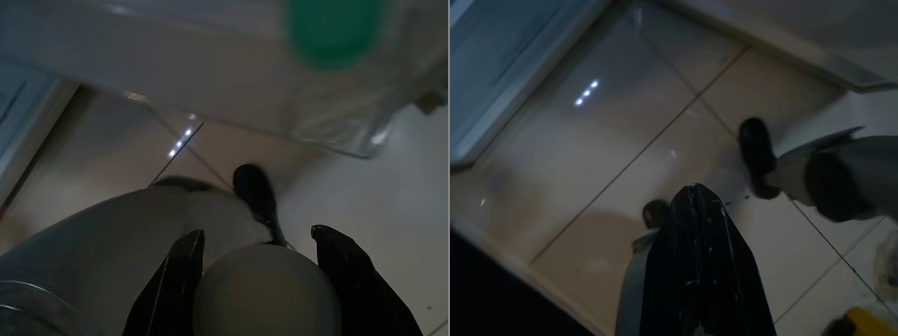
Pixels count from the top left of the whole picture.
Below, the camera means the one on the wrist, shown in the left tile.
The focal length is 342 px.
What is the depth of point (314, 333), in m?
0.074
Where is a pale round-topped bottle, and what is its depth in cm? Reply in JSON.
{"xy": [267, 312], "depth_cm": 7.6}
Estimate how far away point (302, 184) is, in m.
0.600
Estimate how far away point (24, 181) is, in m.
0.736
